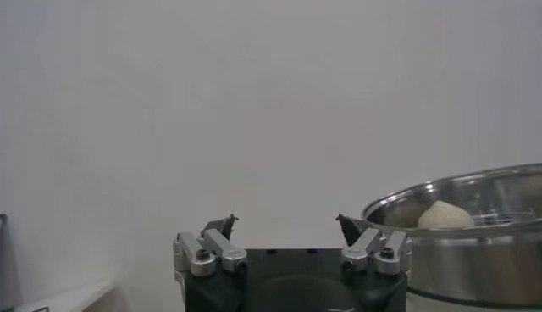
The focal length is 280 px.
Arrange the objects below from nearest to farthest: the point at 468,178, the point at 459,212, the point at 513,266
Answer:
the point at 513,266, the point at 459,212, the point at 468,178

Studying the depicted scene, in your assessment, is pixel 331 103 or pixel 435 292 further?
pixel 331 103

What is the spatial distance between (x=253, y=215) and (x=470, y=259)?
0.50 meters

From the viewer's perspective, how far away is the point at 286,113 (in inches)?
27.33

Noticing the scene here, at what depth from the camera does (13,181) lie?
70.2 centimetres

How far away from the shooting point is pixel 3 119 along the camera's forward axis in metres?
0.70

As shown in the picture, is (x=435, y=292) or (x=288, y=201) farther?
(x=288, y=201)

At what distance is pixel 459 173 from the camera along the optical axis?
2.287 ft

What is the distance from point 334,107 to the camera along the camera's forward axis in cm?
69.4

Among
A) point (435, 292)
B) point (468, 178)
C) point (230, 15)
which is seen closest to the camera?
point (435, 292)

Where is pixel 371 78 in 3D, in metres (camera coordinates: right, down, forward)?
(0.250, -0.204, 0.694)

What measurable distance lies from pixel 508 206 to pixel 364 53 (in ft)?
1.47

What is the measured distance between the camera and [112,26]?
0.69 metres

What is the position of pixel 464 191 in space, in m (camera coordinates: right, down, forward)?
(0.332, 0.052, 0.475)

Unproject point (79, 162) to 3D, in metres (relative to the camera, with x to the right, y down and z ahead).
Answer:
(-0.484, 0.004, 0.699)

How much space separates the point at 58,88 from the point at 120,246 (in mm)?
425

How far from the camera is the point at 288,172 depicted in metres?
0.70

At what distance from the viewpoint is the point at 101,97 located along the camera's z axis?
0.69 m

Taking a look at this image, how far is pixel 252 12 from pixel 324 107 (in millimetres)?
296

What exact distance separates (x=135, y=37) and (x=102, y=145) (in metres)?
0.28

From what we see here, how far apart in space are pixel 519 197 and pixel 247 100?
0.56 meters

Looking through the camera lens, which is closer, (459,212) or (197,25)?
(459,212)

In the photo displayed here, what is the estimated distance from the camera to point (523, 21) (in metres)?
0.71
